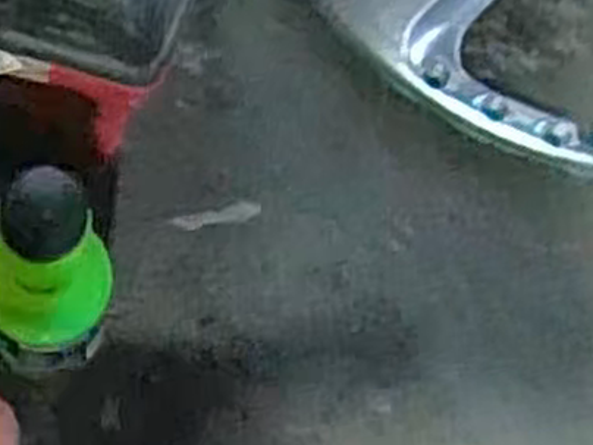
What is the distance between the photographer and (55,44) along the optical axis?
1.351ft

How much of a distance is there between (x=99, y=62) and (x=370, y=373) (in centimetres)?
24.0

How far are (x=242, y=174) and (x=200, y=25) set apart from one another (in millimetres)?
84

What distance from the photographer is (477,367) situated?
0.59m

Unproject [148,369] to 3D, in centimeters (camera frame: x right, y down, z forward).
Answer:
(-7.3, 7.3, 56.5)

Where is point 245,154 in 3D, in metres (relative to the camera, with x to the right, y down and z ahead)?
(-0.027, -0.035, 0.606)

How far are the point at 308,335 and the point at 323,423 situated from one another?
4.4 centimetres

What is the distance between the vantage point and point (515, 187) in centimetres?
61.3

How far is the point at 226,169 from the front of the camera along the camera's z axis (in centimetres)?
60.2

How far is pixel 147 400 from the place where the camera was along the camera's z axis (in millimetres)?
562

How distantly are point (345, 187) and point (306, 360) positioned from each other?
0.09 m

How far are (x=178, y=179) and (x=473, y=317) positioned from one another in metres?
0.16

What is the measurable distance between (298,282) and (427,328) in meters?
0.07

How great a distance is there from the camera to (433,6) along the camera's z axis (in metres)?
0.60

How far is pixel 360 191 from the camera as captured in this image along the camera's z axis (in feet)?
1.99

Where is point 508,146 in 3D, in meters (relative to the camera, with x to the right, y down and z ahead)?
(0.103, -0.038, 0.614)

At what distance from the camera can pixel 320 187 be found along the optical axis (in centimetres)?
60.4

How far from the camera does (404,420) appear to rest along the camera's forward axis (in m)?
0.58
